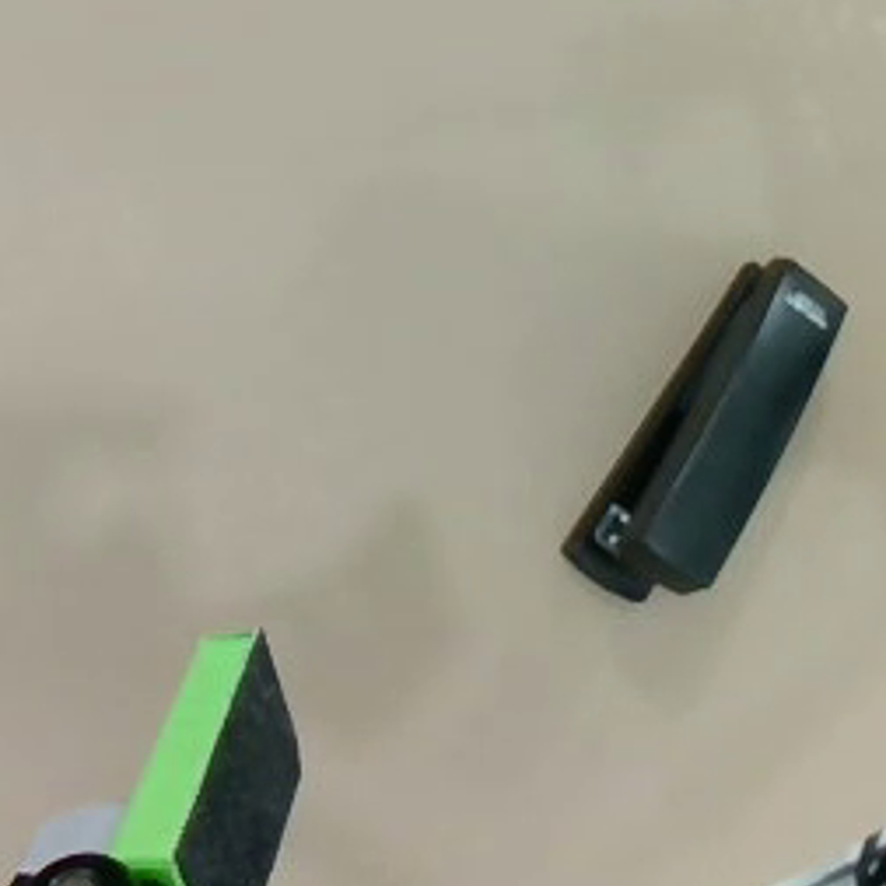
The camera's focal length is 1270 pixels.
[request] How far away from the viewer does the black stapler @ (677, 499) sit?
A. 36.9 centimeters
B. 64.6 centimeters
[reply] A. 36.9 centimeters
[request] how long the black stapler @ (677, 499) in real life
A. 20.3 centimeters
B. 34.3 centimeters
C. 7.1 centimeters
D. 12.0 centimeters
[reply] D. 12.0 centimeters
